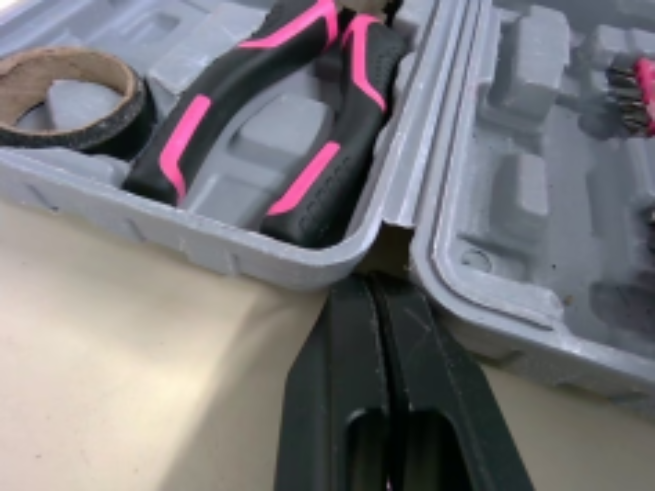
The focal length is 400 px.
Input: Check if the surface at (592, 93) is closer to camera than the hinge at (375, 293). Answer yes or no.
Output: No
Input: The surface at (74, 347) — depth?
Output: 89mm from the camera.
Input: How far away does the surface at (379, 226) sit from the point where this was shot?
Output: Its depth is about 84mm.
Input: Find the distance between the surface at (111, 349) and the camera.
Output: About 90mm.
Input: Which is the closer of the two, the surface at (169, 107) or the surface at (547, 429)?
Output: The surface at (547, 429) is closest.
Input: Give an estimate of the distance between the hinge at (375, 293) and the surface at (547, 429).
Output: Looks like 47mm.
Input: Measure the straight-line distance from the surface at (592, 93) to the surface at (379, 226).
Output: Approximately 110mm.
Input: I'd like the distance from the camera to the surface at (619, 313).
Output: I'd estimate 96mm.
